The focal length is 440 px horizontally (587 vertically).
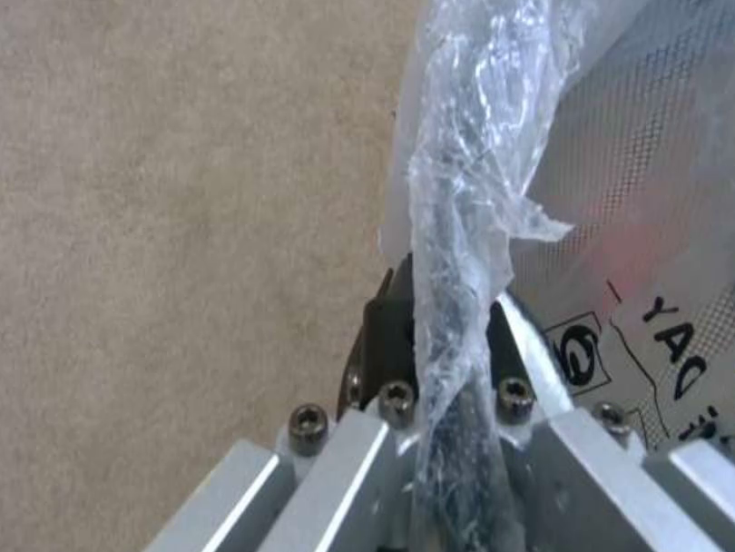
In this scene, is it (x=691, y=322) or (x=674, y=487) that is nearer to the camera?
(x=674, y=487)

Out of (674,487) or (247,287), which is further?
(247,287)

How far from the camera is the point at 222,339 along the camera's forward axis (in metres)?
0.398

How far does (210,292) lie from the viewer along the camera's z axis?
0.410 metres

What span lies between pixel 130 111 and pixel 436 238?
0.451m

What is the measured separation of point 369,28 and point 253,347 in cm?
34.7

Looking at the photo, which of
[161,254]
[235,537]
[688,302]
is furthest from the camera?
[161,254]

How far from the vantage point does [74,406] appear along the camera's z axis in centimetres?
35.0

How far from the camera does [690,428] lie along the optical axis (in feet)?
0.730

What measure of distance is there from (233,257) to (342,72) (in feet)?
0.734

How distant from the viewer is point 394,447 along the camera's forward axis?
0.088 metres

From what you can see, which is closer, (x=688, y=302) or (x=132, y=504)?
(x=688, y=302)

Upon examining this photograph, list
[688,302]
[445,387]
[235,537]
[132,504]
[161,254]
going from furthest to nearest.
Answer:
[161,254] > [132,504] > [688,302] > [445,387] > [235,537]

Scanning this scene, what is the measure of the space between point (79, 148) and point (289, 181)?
0.643 ft

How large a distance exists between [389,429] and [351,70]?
1.640ft

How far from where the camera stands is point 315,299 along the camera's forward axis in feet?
1.409

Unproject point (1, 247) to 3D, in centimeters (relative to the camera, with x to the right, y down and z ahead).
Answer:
(-30.6, -1.8, 38.2)

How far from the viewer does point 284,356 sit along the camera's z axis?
404 mm

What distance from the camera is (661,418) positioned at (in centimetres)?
23.4

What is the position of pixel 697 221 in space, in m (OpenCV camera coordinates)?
(0.158, -0.020, 0.205)

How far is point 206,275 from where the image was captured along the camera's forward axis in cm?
41.5

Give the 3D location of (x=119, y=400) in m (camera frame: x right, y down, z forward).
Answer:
(-0.198, 0.075, 0.359)

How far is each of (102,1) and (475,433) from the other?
0.576m
